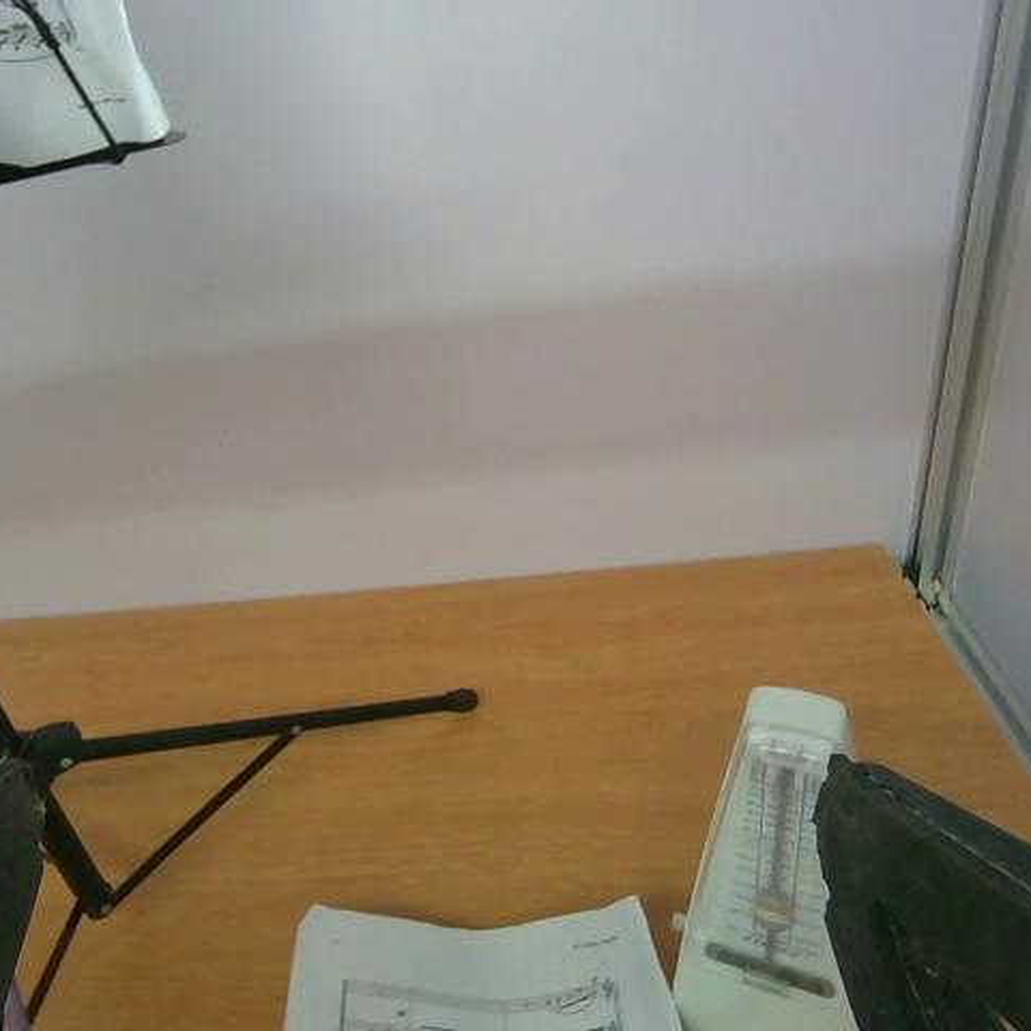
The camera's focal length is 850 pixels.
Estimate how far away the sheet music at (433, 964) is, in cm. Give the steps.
Real span ≈ 19.1 cm
Edge pixels: (295, 964), (656, 964)
Span in the image = 656 − 295 = 361 px
Distance = focal length × real span / span in the image = 850 × 19.1 / 361 = 45.0 cm
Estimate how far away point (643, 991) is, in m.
0.431
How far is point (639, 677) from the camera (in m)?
0.659
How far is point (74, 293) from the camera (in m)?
0.691
